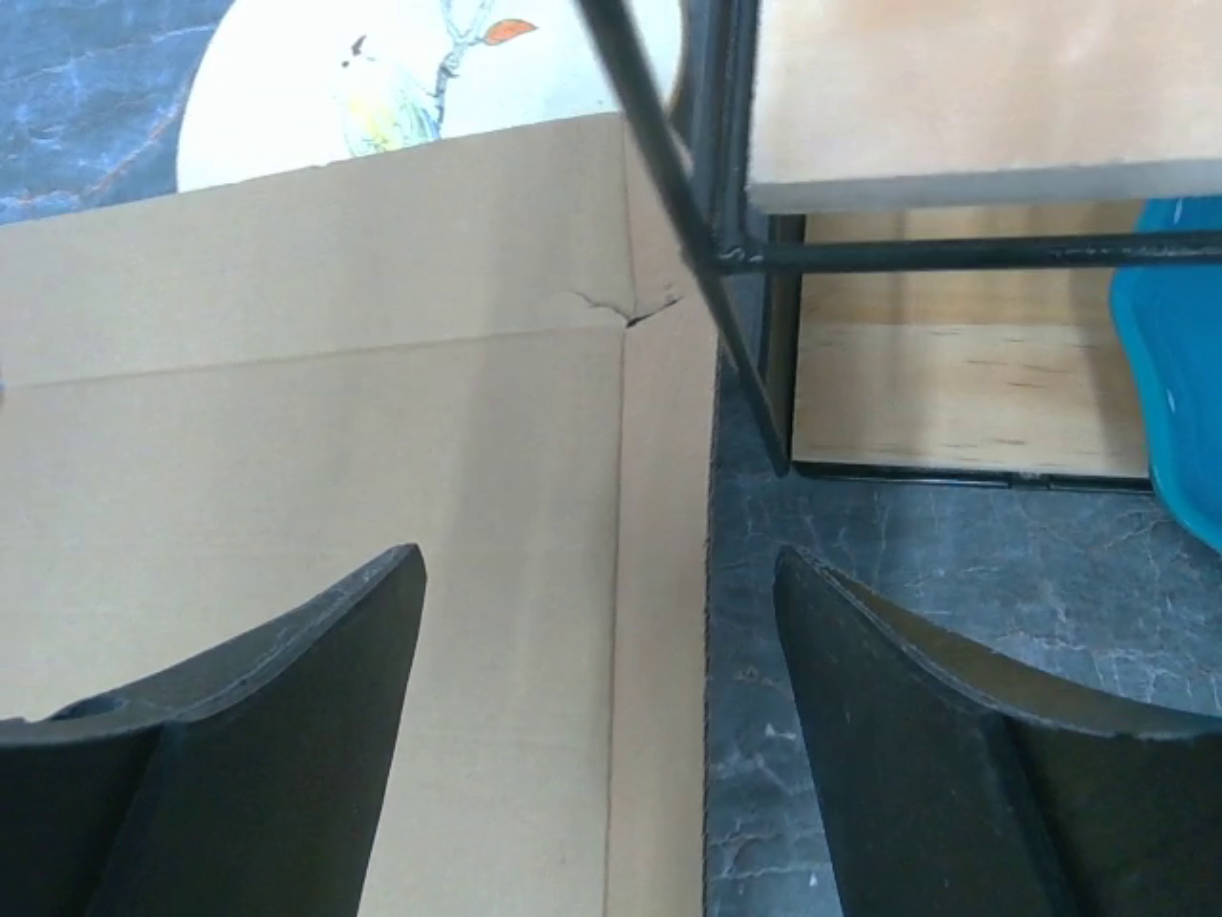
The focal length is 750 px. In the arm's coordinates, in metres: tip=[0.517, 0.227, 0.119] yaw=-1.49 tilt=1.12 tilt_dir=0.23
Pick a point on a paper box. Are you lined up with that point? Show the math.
Paper box: at (443, 348)
Going straight down, the gripper lands at: (645, 579)
Gap right in the picture ≈ -0.064 m
Gap up in the picture ≈ 0.072 m
Picture right, in the arm's axes = (cos(yaw), sin(yaw)) = (cos(-1.49), sin(-1.49)) = (0.081, -0.997)
Picture up, in the arm's axes = (-sin(yaw), cos(yaw)) = (0.997, 0.081)
Move = gap right × picture right + gap up × picture up = -0.064 × (0.081, -0.997) + 0.072 × (0.997, 0.081) = (0.067, 0.070) m
Target = tip + move = (0.517, 0.227) + (0.067, 0.070) = (0.584, 0.297) m
Length of the move = √(0.067² + 0.070²) = 0.097 m
Lined up (within 0.02 m)? 0.097 ≥ 0.02, so no
